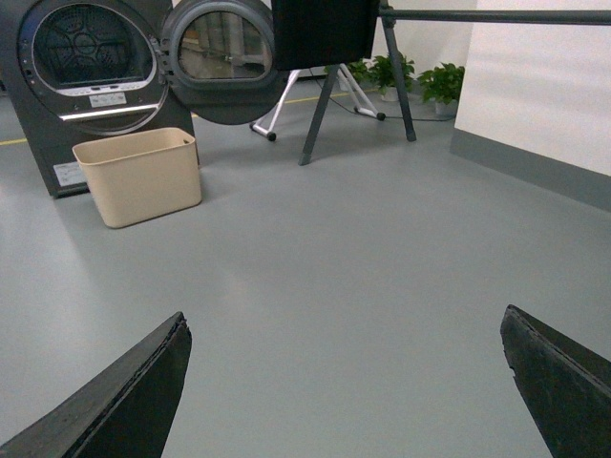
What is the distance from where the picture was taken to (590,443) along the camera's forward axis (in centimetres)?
7.3

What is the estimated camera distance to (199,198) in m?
1.373

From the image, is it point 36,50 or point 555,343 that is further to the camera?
point 36,50

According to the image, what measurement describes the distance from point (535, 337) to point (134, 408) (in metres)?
0.087

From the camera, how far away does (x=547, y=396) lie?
0.272 feet

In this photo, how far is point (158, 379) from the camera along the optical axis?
81mm

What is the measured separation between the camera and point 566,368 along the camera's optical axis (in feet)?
0.249

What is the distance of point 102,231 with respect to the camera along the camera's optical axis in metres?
1.205

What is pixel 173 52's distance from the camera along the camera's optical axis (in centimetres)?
132.9

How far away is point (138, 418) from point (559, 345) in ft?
0.288

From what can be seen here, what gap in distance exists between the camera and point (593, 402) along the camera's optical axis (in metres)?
0.070

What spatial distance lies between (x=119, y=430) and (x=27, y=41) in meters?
1.489

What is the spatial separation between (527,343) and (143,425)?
0.280 ft

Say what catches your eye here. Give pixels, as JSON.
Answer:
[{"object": "hamper", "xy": [139, 174]}]

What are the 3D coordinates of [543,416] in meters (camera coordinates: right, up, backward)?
(0.054, -0.041, -0.085)

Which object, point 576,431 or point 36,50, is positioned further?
point 36,50

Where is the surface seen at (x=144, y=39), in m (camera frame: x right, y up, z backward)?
(-0.563, 0.679, -1.315)
